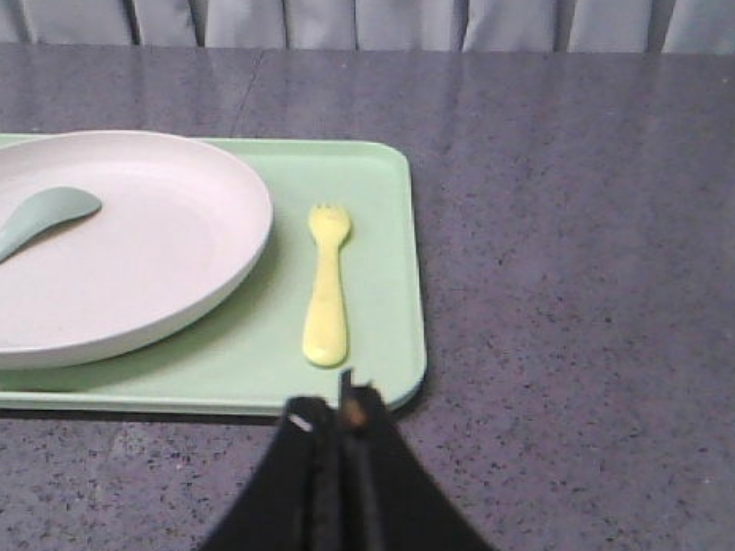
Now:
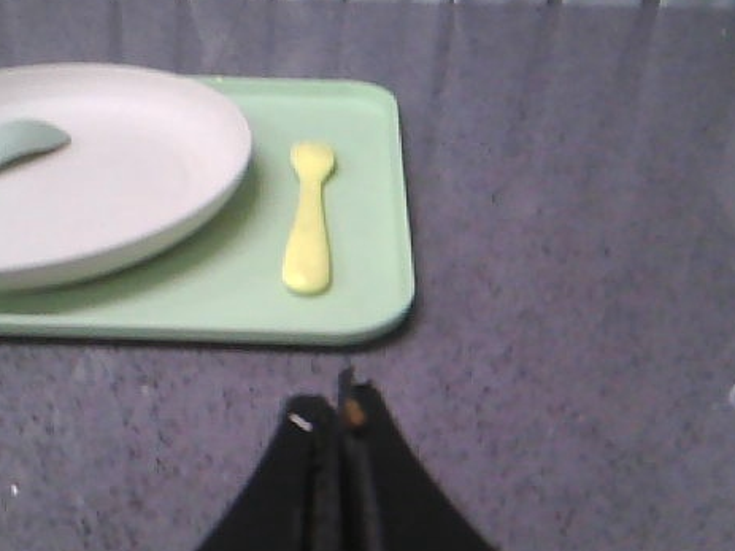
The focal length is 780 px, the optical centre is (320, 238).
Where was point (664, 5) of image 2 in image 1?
[667, 52]
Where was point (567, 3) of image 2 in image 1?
[573, 51]
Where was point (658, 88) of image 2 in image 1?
[660, 142]
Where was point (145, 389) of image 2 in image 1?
[179, 465]
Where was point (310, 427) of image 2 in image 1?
on the gripper
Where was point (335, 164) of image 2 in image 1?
[351, 228]
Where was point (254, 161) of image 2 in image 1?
[275, 225]
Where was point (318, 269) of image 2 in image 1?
[336, 340]
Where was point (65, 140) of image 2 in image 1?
[98, 207]
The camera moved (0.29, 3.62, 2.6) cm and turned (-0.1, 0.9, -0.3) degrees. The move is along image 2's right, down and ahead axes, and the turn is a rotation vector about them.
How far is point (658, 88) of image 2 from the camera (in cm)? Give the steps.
Match in image 1: (660, 142)
Lens distortion: small
Corrected for the turn = (660, 142) rotated by (0.1, -0.9, 0.3) degrees = (646, 143)
Disparity in y = 143 - 88 = 55 px
Pixels from centre = 143 - 238 = -95 px
Depth = (focal length * move down - pixels from centre * move ahead) / disparity = (780 * 3.62 - (-95) * 2.6) / 55 = (2823.6 - (-247)) / 55 = 3070.6 / 55 = 55.8 cm
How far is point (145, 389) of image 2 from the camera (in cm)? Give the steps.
Match in image 1: (179, 465)
Lens distortion: small
Corrected for the turn = (179, 465) rotated by (0.1, -0.9, 0.3) degrees = (165, 463)
Disparity in y = 463 - 389 = 74 px
Pixels from centre = 463 - 238 = 225 px
Depth = (focal length * move down - pixels from centre * move ahead) / disparity = (780 * 3.62 - 225 * 2.6) / 74 = (2823.6 - 585) / 74 = 2238.6 / 74 = 30.3 cm
